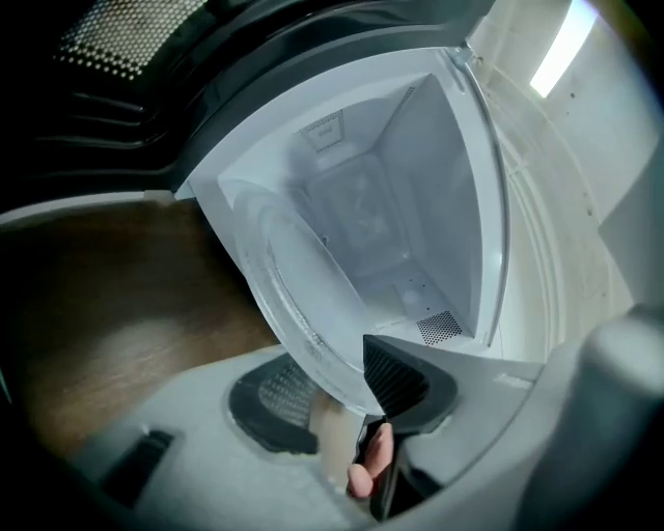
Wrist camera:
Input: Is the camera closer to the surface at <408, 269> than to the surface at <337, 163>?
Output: no
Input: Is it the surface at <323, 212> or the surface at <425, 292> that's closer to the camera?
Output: the surface at <425, 292>
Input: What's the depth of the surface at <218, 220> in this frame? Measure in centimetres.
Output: ~11 cm
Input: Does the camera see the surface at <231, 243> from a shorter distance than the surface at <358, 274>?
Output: yes
